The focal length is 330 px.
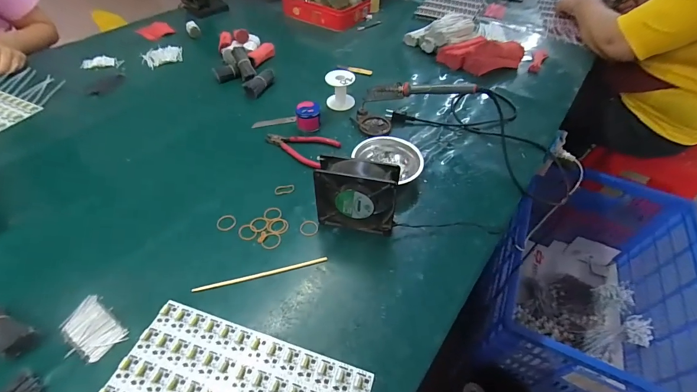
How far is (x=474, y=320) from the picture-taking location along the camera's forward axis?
939 millimetres

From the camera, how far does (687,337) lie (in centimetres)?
81.7

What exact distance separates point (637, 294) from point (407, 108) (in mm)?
997

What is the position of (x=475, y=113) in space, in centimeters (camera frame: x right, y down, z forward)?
(28.0, -18.2, 72.7)

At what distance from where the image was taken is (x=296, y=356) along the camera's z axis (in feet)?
1.330

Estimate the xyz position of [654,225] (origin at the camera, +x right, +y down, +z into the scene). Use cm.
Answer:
(100.1, 9.6, 108.0)

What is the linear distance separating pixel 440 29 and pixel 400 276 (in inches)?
28.56

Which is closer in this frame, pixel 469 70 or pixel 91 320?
pixel 91 320

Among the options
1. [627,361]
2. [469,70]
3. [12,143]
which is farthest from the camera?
[627,361]

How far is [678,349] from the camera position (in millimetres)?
829

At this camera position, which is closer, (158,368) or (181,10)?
(158,368)

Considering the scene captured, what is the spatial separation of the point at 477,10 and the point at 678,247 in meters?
0.980

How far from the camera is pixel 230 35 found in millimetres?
936

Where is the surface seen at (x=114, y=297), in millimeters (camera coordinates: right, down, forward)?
(-321, 140, 453)

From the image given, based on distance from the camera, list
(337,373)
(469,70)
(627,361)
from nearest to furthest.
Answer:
(337,373) < (469,70) < (627,361)

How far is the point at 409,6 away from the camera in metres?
1.199

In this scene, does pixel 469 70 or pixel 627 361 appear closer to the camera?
pixel 469 70

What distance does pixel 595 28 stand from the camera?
99.1 cm

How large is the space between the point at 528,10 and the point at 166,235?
4.532ft

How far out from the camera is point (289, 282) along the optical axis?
0.476 metres

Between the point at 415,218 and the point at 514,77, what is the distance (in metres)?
0.571

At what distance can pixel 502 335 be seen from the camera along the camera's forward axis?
2.569 ft

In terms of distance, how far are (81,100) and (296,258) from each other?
2.123ft
